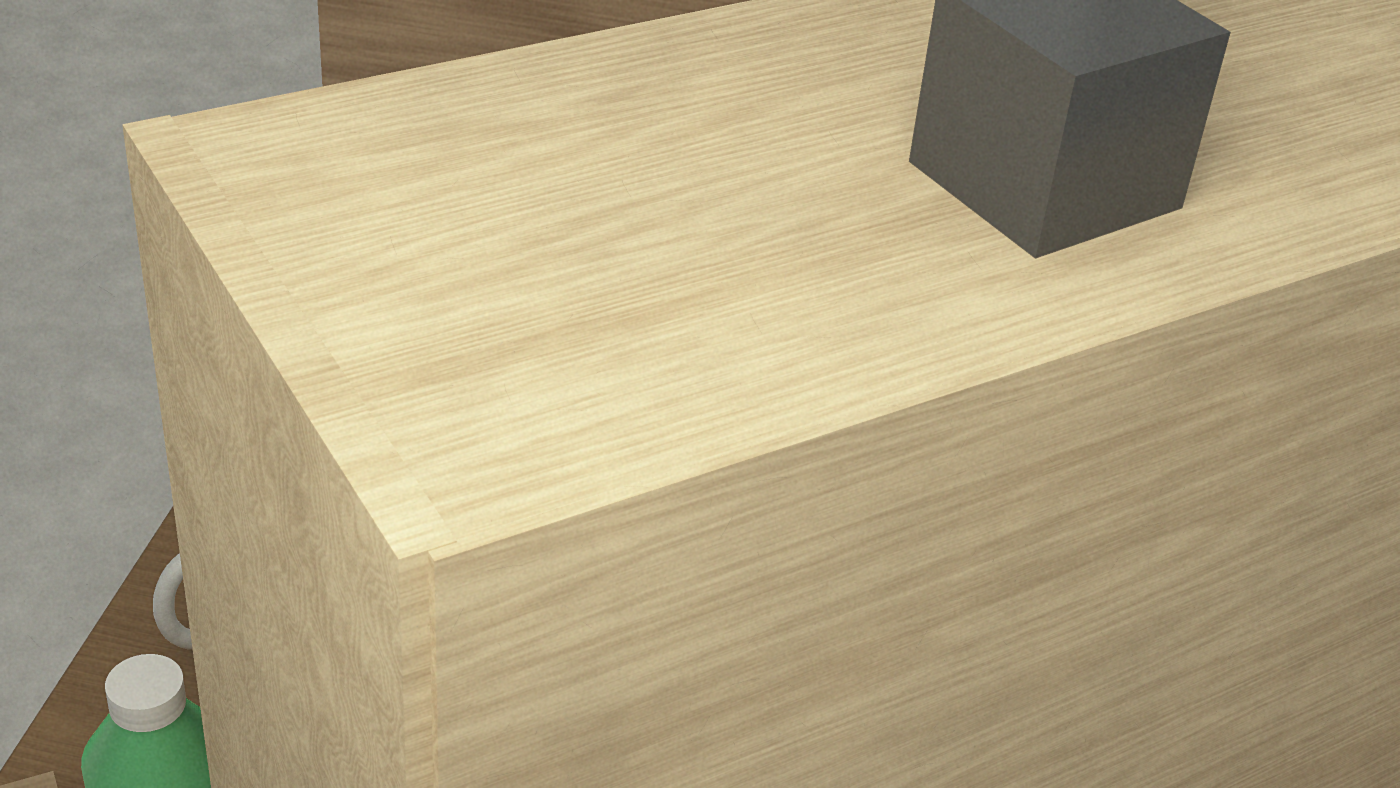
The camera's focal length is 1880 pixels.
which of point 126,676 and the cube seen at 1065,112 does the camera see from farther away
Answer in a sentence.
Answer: Between point 126,676 and the cube seen at 1065,112, the greater distance from the camera belongs to point 126,676.
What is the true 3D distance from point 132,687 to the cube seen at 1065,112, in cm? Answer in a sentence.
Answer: From point 132,687 to the cube seen at 1065,112 it is 44.4 centimetres.
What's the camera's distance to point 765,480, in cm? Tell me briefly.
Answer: Looking through the camera, point 765,480 is about 47.2 centimetres away.
